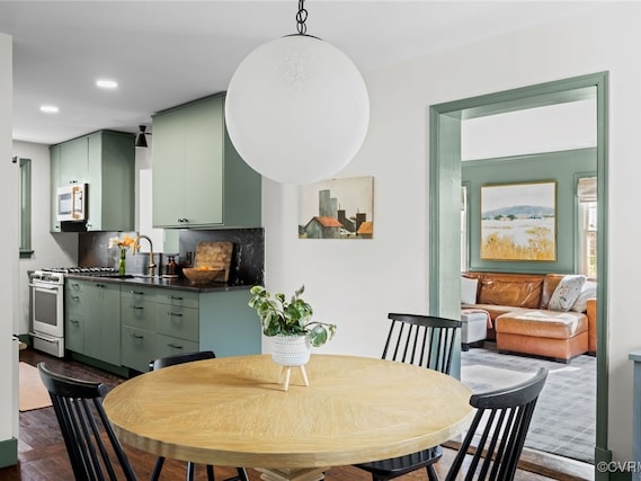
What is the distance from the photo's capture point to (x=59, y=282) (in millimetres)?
5619

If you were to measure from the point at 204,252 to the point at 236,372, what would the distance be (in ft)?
9.84

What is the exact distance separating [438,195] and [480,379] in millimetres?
2229

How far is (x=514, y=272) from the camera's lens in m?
7.28

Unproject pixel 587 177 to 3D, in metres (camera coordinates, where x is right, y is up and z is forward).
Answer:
(3.31, 0.78, 6.82)

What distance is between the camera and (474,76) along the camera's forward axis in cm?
320

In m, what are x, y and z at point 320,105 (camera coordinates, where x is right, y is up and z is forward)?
(0.00, 0.41, 1.65)

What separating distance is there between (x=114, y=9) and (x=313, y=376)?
6.83 ft

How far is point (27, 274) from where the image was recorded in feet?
20.6

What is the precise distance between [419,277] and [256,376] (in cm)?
167

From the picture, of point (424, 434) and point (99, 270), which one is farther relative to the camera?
point (99, 270)

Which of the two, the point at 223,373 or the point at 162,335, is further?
the point at 162,335

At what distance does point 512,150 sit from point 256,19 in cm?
500

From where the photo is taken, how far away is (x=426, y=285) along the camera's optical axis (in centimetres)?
341

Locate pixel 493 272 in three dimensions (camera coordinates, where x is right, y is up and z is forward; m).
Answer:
(2.37, -0.43, 7.49)

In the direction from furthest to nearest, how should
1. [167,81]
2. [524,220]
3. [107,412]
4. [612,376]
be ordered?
[524,220] → [167,81] → [612,376] → [107,412]

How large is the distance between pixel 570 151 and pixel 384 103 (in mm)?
4278

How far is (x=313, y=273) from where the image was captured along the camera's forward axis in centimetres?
407

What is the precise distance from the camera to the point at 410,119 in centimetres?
349

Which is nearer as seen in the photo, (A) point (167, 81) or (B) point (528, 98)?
(B) point (528, 98)

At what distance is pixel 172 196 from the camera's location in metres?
4.77

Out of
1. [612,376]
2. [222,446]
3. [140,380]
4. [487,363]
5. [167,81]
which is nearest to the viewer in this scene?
[222,446]

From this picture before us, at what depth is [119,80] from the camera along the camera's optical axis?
154 inches
